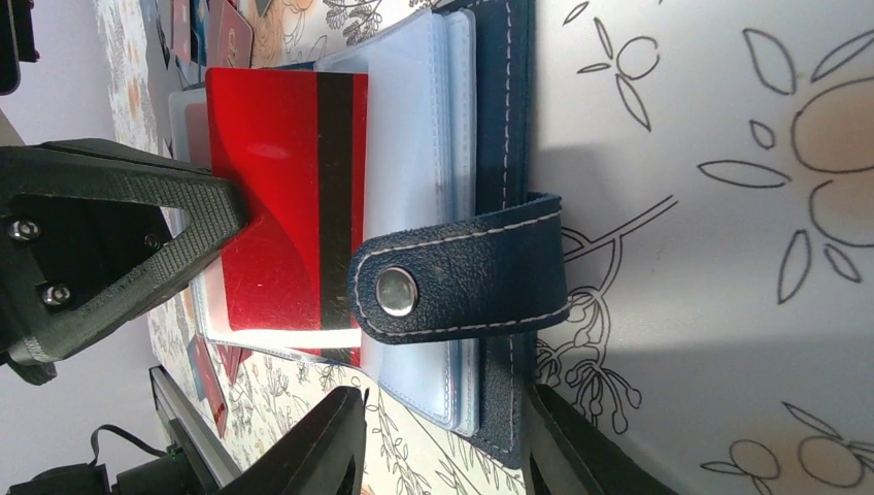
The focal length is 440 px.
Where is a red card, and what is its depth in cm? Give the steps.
Position in the image: (287, 128)
Edges: (282, 329), (286, 70)
Apparent size = sqrt((286 - 282)^2 + (329 - 70)^2) = 259 px
Actual size: about 7.8 cm
Distance from the camera = focal length * actual size / apparent size = 440 * 7.8 / 259 = 13.3 cm
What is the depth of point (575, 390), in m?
0.089
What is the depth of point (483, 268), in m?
0.076
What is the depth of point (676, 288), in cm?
7.1
